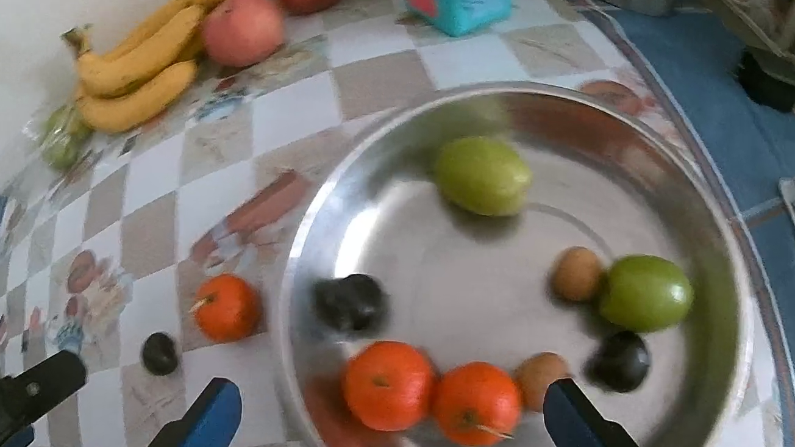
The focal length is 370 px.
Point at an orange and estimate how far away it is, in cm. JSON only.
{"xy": [389, 379], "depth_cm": 14.5}
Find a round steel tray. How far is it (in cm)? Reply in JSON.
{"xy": [464, 279], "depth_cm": 18.5}
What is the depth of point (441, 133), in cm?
19.1
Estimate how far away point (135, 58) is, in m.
0.24
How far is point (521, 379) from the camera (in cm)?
14.9
